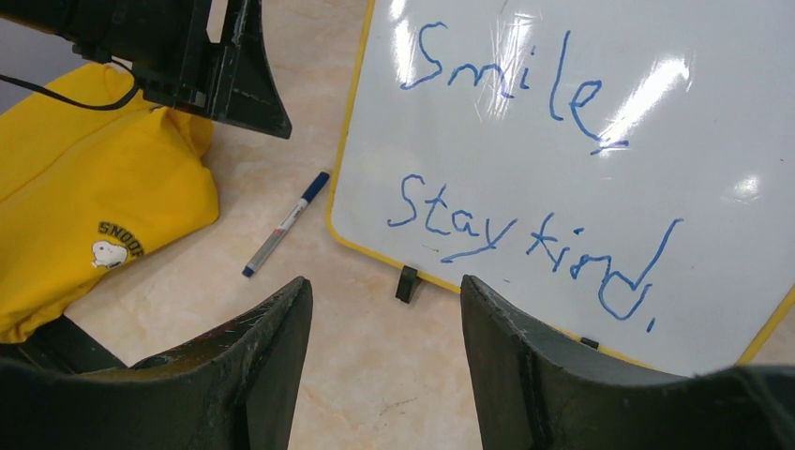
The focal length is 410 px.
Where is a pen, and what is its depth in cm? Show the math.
Pixel: (258, 260)
Edge pixels: (245, 276), (327, 173)
Apparent size = √((327 − 245)² + (276 − 173)²) = 132 px
True size ≈ 14.1 cm
Depth = focal length × true size ÷ apparent size = 410 × 14.1 ÷ 132 = 43.8 cm
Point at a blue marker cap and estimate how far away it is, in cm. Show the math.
Pixel: (319, 183)
Edge pixels: (306, 199), (326, 173)
Apparent size = √((326 − 306)² + (199 − 173)²) = 33 px
True size ≈ 3.8 cm
Depth = focal length × true size ÷ apparent size = 410 × 3.8 ÷ 33 = 47.2 cm
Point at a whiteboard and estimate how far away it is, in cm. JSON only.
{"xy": [567, 161], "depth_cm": 29.4}
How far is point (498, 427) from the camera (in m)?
0.10
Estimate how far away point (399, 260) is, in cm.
36.7
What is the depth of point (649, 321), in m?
0.30
